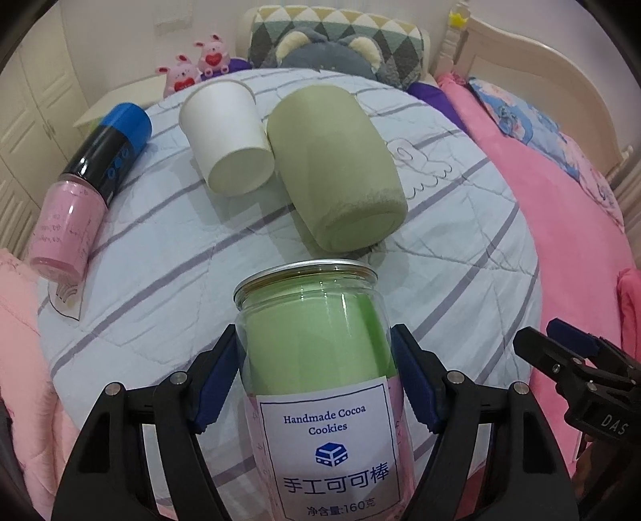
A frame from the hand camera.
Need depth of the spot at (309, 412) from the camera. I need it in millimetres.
Somewhere near 66 mm.
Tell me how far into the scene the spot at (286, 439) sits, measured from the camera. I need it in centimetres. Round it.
6 cm, roughly.
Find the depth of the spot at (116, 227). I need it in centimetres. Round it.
Its depth is about 16 cm.
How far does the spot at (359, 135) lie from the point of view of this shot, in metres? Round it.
Approximately 0.13 m.
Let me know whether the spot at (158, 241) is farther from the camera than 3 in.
yes
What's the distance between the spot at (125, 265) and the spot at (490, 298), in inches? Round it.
About 11 in apart.
